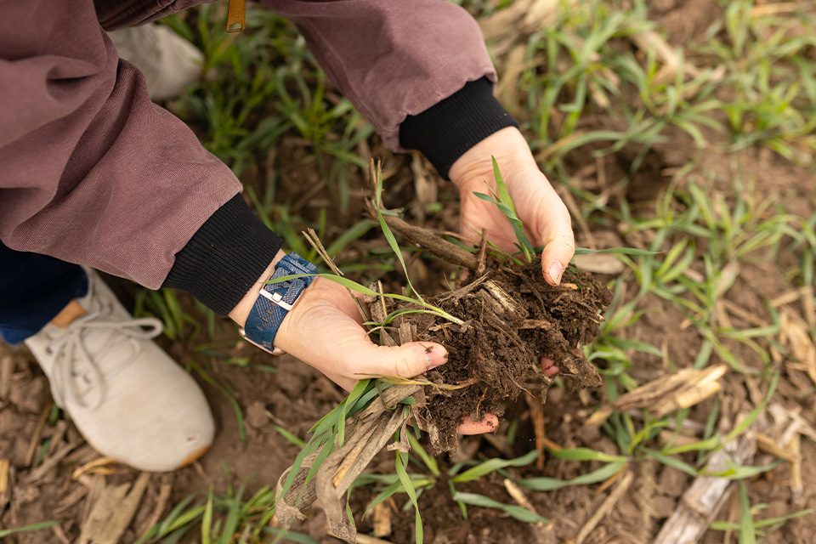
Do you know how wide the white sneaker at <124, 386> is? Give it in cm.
10.0 cm

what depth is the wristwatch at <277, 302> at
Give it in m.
0.408 m

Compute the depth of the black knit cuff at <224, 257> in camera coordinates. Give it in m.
0.395 m

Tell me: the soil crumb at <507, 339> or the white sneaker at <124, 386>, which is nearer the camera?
The soil crumb

